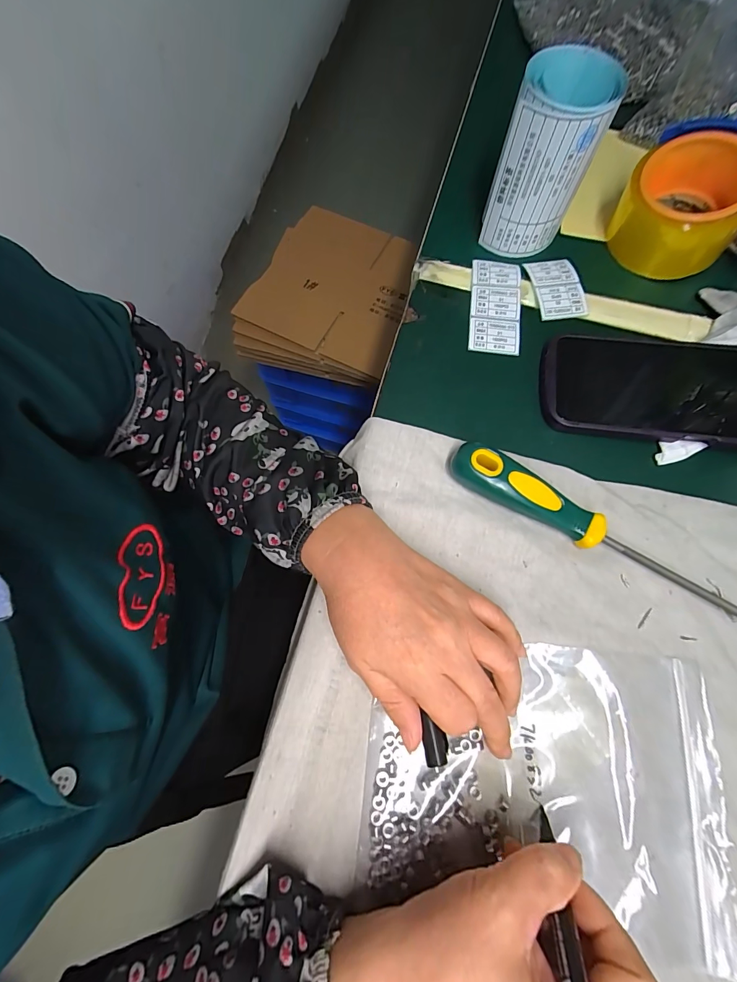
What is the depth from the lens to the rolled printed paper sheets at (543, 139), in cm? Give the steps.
Edge pixels: (591, 47), (492, 254)
Actual size across the view ≈ 17.8 cm
Size in pixels = √((591 - 492)² + (254 - 47)²) = 229 px
Focal length ≈ 390 px
Depth = focal length · actual size / size in pixels = 390 · 17.8 / 229 = 30.3 cm
